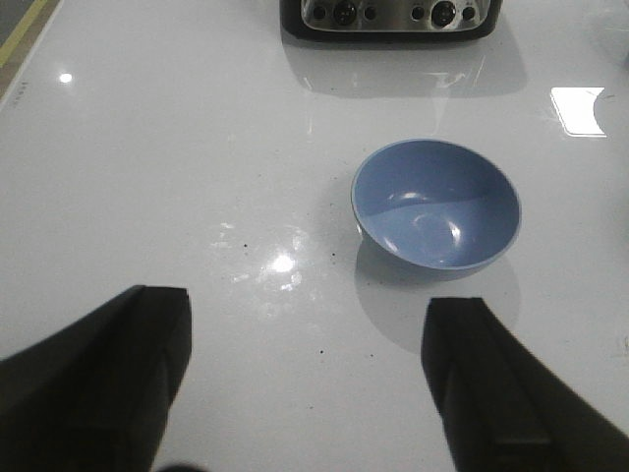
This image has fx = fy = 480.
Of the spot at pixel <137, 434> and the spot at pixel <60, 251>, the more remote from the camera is the spot at pixel <60, 251>.
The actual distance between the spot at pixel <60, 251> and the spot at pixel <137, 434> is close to 15.6 inches.
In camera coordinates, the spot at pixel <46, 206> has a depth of 17.8 inches.
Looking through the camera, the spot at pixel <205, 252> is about 16.6 inches away.
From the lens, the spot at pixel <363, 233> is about 15.1 inches away.
